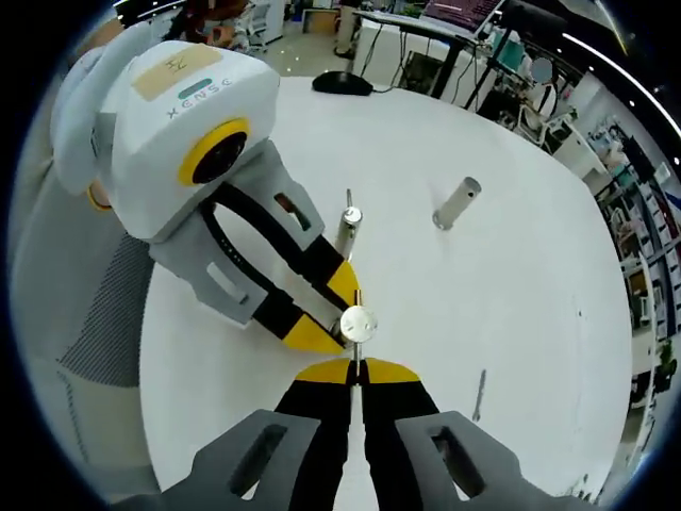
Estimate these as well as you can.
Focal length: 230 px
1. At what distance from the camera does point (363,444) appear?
About 135 mm.
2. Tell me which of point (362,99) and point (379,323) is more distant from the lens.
Point (362,99) lies farther out.
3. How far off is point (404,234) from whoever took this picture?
About 219 mm.
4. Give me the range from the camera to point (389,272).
200 mm or so.
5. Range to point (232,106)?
43 mm.
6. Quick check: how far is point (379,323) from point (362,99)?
Straight line: 368 mm.
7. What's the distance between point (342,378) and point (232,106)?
Around 104 mm, point to point.
